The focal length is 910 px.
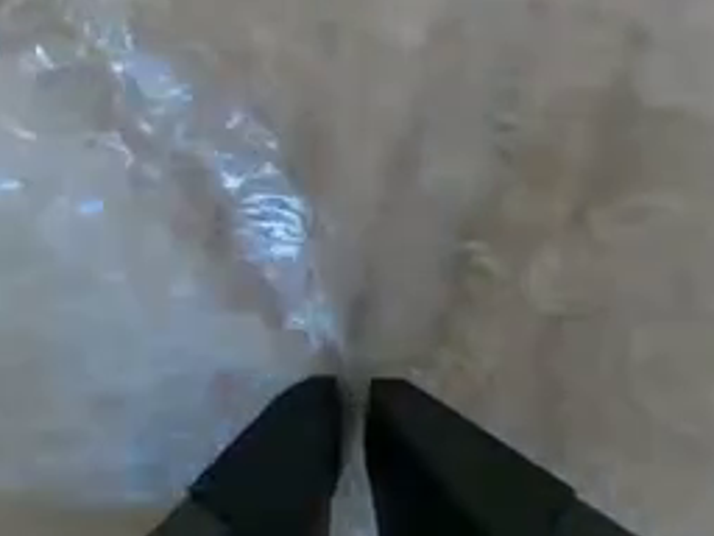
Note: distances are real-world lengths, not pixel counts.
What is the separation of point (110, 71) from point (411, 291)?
0.151 ft

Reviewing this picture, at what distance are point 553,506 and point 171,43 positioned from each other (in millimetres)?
62

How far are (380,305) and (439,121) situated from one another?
0.078 ft

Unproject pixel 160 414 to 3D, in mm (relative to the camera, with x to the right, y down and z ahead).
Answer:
(-24, 18, 107)

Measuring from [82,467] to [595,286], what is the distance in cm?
7.0

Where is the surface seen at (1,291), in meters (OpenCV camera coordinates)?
(-0.040, 0.003, 0.099)

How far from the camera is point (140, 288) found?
4.09 inches

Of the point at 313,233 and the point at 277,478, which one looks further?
the point at 313,233

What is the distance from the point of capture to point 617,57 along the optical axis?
11.9cm

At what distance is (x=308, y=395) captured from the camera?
3.91 inches

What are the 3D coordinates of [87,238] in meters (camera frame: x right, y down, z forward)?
(-0.031, -0.003, 0.100)

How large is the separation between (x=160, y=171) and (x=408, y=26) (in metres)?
0.034

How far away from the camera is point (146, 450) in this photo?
0.352 feet

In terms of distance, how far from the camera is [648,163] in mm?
123

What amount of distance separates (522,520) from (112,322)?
54 millimetres

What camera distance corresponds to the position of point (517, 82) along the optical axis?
11.5 cm

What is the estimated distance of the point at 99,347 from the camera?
10.4 cm

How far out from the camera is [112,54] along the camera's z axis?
0.096 m

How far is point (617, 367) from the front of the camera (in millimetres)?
126

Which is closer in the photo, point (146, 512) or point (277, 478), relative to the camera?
point (277, 478)

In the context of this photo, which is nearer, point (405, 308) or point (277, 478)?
point (277, 478)
